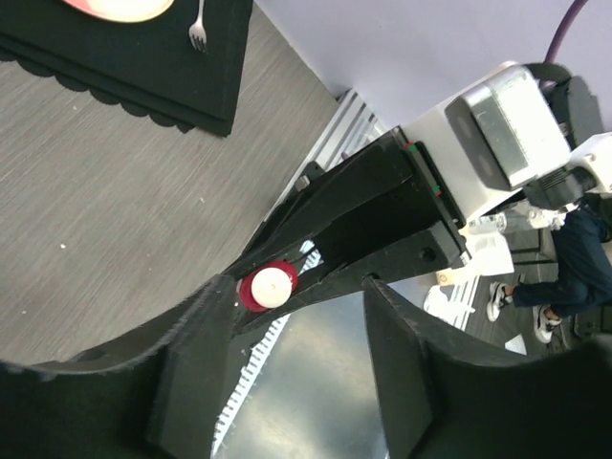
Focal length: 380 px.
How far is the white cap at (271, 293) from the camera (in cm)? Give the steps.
Actual size ≈ 2.0 cm
Edge pixels: (271, 268), (271, 308)
Size in pixels = 308 − 268 = 40 px
Distance from the camera = focal length × actual size / size in pixels = 380 × 2.0 / 40 = 19.0 cm
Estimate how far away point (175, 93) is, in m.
0.534
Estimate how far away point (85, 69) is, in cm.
46.8
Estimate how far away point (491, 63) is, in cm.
61.5
